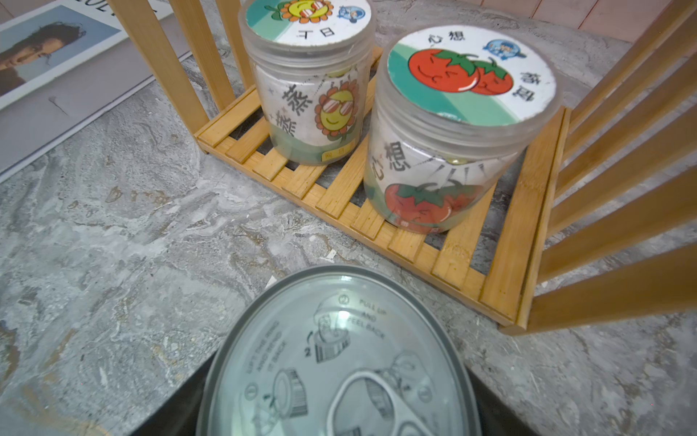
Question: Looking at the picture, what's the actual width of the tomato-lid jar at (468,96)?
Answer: 0.078 m

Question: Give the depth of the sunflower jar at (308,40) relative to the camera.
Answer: 0.131 m

